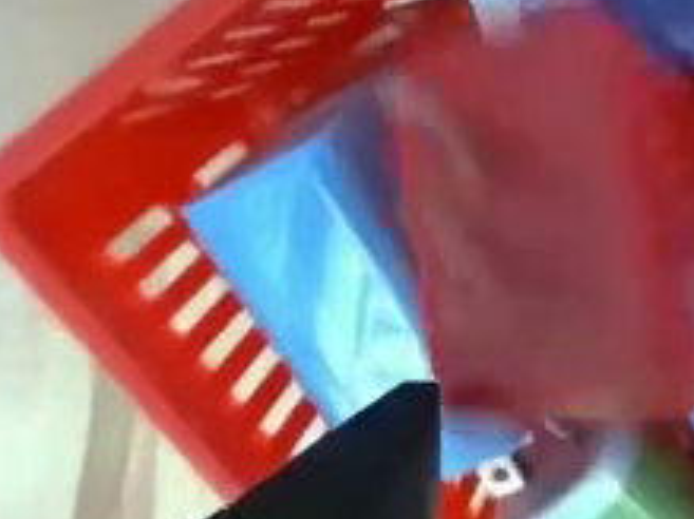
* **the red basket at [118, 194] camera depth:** 15.3 cm
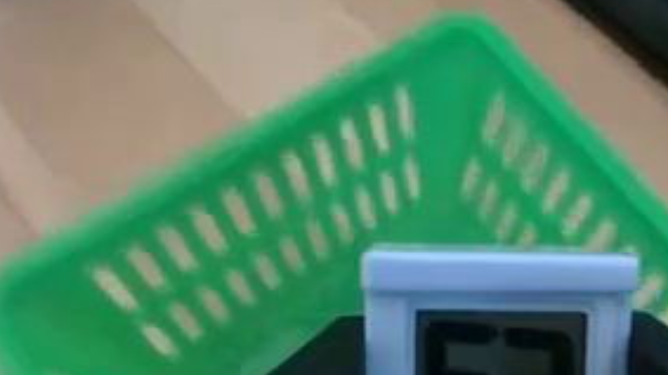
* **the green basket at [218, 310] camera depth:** 17.5 cm
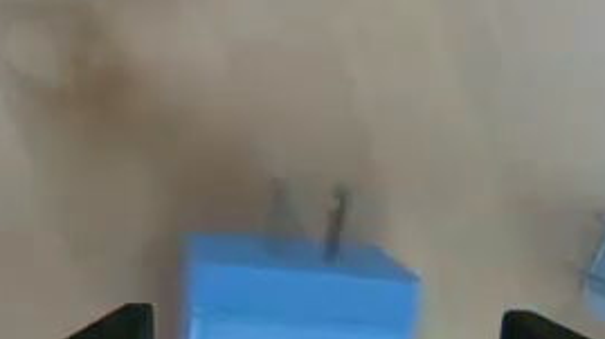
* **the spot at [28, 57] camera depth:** 14.5 cm
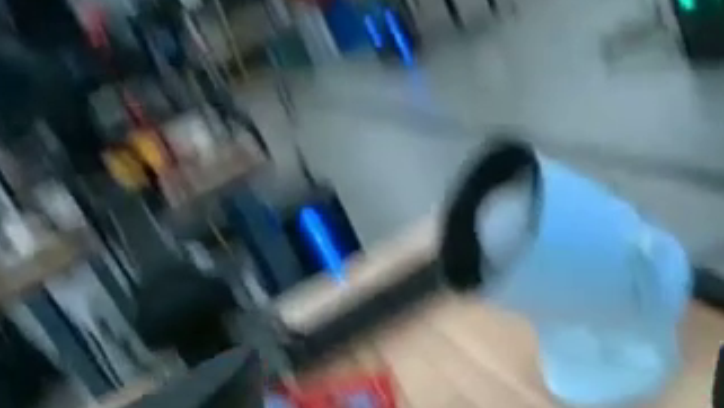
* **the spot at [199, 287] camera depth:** 66.5 cm
